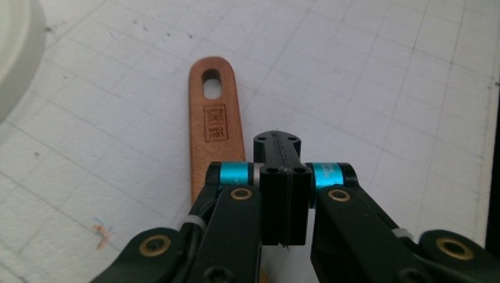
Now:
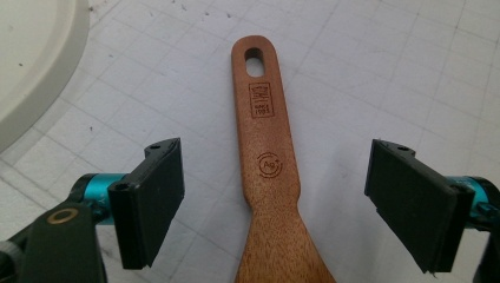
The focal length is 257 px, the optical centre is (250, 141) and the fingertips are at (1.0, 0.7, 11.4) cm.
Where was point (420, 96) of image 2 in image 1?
[379, 115]
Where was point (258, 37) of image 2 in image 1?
[217, 58]
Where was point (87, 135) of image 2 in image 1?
[32, 161]
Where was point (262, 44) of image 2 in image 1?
[220, 65]
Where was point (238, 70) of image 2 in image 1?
[194, 92]
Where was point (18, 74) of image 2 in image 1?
out of view
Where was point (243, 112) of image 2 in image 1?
[196, 136]
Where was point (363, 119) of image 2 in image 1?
[322, 140]
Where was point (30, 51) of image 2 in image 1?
out of view
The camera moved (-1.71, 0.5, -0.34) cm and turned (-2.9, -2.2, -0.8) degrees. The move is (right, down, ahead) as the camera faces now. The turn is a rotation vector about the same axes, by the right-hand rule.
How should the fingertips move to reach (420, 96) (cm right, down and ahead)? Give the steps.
Same point in image 1: (379, 115)
Lens distortion: small
Without the rotation = (379, 115) rotated by (2.9, 2.2, 0.8) degrees = (393, 103)
Parallax in x = 393 - 420 = -27 px
Pixels from centre = 393 - 250 = 143 px
Depth = (focal length · move right - pixels from centre · move ahead) / parallax = (257 · (-1.71) - 143 · (-0.34)) / (-27) = (-439.47 - (-48.62)) / (-27) = -390.85 / (-27) = 14.5 cm
Right of the camera = (x - centre x) · depth / focal length = (420 - 250) · 14.5 / 257 = 9.6 cm
Down from the camera = (y - centre y) · depth / focal length = (96 - 141) · 14.5 / 257 = -2.5 cm
From the fingertips = (right, down, depth) - fingertips = (9.6, -2.5, 14.5) - (1.0, 0.7, 11.4) = (8.6, -3.2, 3.1) cm
Would the fingertips close on that exact spot? no
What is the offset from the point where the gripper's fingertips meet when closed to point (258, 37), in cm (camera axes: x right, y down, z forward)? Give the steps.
Same point in image 1: (217, 58)
Lens distortion: small
Without the rotation = (217, 58) rotated by (2.9, 2.2, 0.8) degrees = (228, 43)
Parallax in x = 228 - 258 = -30 px
Pixels from centre = 228 - 250 = -22 px
Depth = (focal length · move right - pixels from centre · move ahead) / parallax = (257 · (-1.71) - (-22) · (-0.34)) / (-30) = (-439.47 - 7.48) / (-30) = -446.95 / (-30) = 14.9 cm
Right of the camera = (x - centre x) · depth / focal length = (258 - 250) · 14.9 / 257 = 0.5 cm
Down from the camera = (y - centre y) · depth / focal length = (37 - 141) · 14.9 / 257 = -6.0 cm
From the fingertips = (right, down, depth) - fingertips = (0.5, -6.0, 14.9) - (1.0, 0.7, 11.4) = (-0.5, -6.7, 3.5) cm
Would the fingertips close on that exact spot? no
